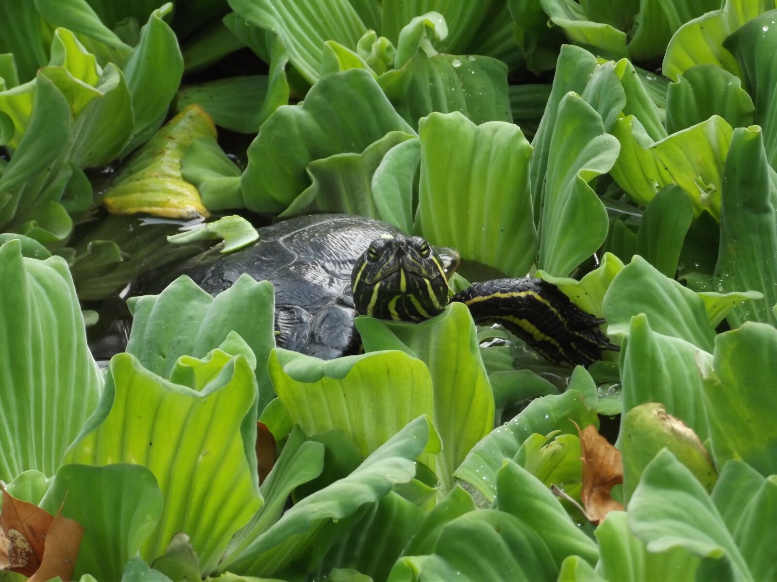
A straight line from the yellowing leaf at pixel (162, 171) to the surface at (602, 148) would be 10.7 inches long.
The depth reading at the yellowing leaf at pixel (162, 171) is 27.6 inches.
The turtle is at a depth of 21.2 inches.
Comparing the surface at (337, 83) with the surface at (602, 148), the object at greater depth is the surface at (337, 83).
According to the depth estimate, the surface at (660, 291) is 17.7 inches from the camera.
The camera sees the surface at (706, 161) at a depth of 20.5 inches.
